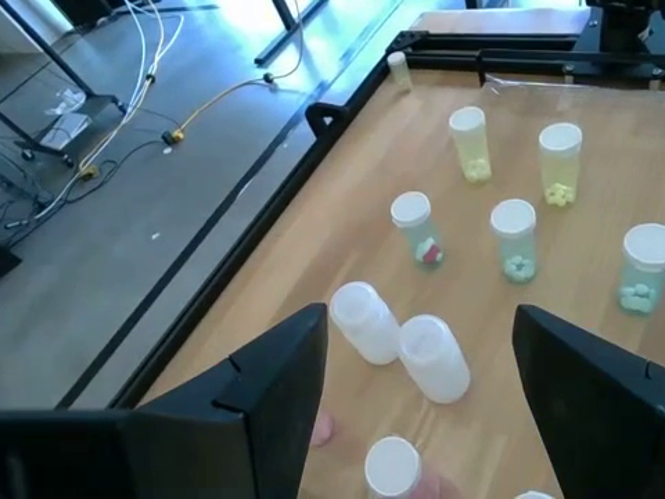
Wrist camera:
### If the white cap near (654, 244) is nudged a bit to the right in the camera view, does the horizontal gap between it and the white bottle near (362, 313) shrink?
no

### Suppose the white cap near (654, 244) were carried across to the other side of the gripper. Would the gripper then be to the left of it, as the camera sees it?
no

